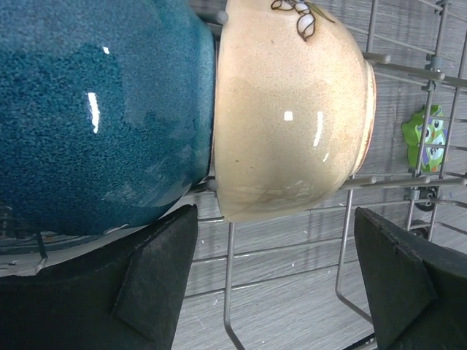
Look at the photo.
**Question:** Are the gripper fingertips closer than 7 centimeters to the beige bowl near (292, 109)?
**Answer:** Yes.

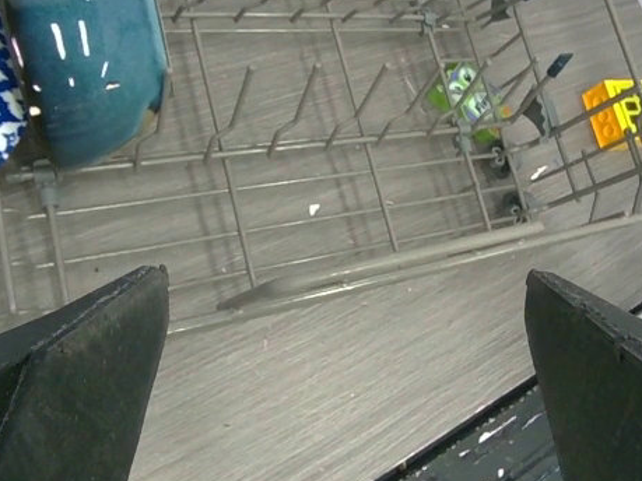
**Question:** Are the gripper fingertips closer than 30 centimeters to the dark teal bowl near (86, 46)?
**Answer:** Yes.

